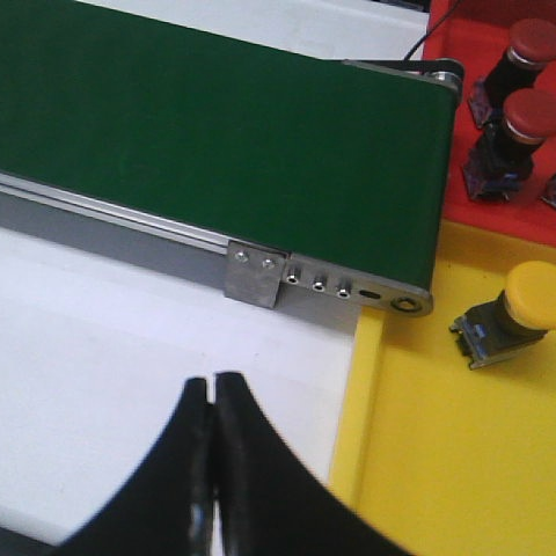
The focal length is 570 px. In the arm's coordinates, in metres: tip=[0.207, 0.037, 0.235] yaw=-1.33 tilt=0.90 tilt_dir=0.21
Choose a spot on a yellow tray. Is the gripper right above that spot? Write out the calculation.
Yellow tray: pixel (459, 460)
Going straight down, the gripper lands at: (208, 538)
Error right in the picture ≈ 0.142 m
Error up in the picture ≈ 0.038 m
Picture right, in the arm's axes = (cos(yaw), sin(yaw)) = (cos(-1.33), sin(-1.33)) = (0.238, -0.971)
Picture up, in the arm's axes = (-sin(yaw), cos(yaw)) = (0.971, 0.238)
Move = error right × picture right + error up × picture up = 0.142 × (0.238, -0.971) + 0.038 × (0.971, 0.238) = (0.071, -0.129) m
New position = tip + move = (0.207, 0.037) + (0.071, -0.129) = (0.278, -0.092) m
Distance to move = √(0.071² + (-0.129)²) = 0.147 m
Lined up (within 0.02 m)? 0.147 ≥ 0.02, so no
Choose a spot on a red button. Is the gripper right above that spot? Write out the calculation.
Red button: pixel (535, 39)
Going straight down, the gripper lands at: (208, 538)
Error right in the picture ≈ 0.219 m
Error up in the picture ≈ 0.290 m
Picture right, in the arm's axes = (cos(yaw), sin(yaw)) = (cos(-1.33), sin(-1.33)) = (0.238, -0.971)
Picture up, in the arm's axes = (-sin(yaw), cos(yaw)) = (0.971, 0.238)
Move = error right × picture right + error up × picture up = 0.219 × (0.238, -0.971) + 0.290 × (0.971, 0.238) = (0.334, -0.144) m
New position = tip + move = (0.207, 0.037) + (0.334, -0.144) = (0.541, -0.107) m
Distance to move = √(0.334² + (-0.144)²) = 0.364 m
Lined up (within 0.02 m)? 0.364 ≥ 0.02, so no
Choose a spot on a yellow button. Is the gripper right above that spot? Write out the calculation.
Yellow button: pixel (543, 295)
Going straight down, the gripper lands at: (208, 538)
Error right in the picture ≈ 0.170 m
Error up in the picture ≈ 0.102 m
Picture right, in the arm's axes = (cos(yaw), sin(yaw)) = (cos(-1.33), sin(-1.33)) = (0.238, -0.971)
Picture up, in the arm's axes = (-sin(yaw), cos(yaw)) = (0.971, 0.238)
Move = error right × picture right + error up × picture up = 0.170 × (0.238, -0.971) + 0.102 × (0.971, 0.238) = (0.140, -0.141) m
New position = tip + move = (0.207, 0.037) + (0.140, -0.141) = (0.347, -0.104) m
Distance to move = √(0.140² + (-0.141)²) = 0.199 m
Lined up (within 0.02 m)? 0.199 ≥ 0.02, so no
